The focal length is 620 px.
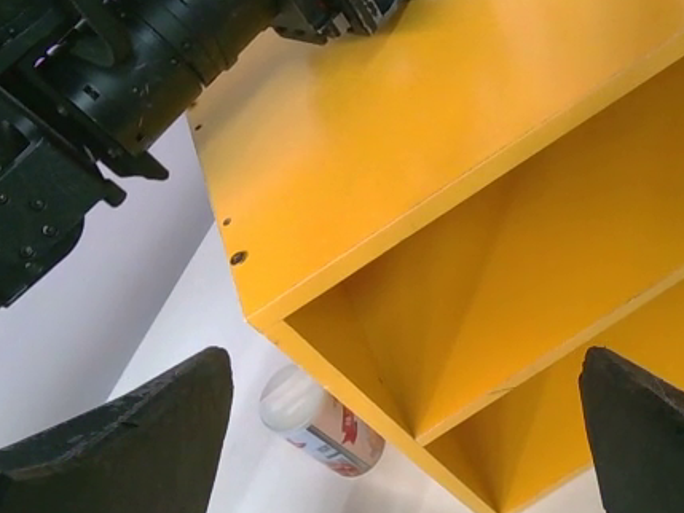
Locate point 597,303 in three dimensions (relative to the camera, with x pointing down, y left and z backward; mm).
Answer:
(29, -156, -366)

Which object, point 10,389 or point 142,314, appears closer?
point 10,389

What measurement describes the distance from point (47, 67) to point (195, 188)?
75.0 cm

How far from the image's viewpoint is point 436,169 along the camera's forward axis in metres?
0.268

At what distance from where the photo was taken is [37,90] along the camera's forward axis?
282mm

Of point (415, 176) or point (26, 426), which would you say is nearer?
point (415, 176)

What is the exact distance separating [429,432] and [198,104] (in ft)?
0.837

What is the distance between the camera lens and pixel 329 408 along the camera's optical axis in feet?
1.738

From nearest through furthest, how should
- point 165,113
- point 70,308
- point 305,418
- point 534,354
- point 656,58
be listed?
point 656,58
point 165,113
point 534,354
point 305,418
point 70,308

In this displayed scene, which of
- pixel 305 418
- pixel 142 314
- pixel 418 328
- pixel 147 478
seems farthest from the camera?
pixel 142 314

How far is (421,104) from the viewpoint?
302mm

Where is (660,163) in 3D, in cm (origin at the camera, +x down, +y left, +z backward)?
(-6.4, -21.6, -40.3)

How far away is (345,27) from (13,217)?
0.179 m

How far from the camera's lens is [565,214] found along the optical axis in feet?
1.372

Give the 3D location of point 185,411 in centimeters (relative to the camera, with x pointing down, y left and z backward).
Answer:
(3.0, 2.9, -12.1)

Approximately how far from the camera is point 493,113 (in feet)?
0.893

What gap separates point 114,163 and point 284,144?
0.084 meters

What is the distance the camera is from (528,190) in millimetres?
448

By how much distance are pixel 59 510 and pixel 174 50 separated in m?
0.253

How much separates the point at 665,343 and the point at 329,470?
341mm

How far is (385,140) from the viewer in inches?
11.76

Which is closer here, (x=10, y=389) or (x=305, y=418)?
(x=305, y=418)

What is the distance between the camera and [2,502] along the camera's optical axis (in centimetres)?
6.9
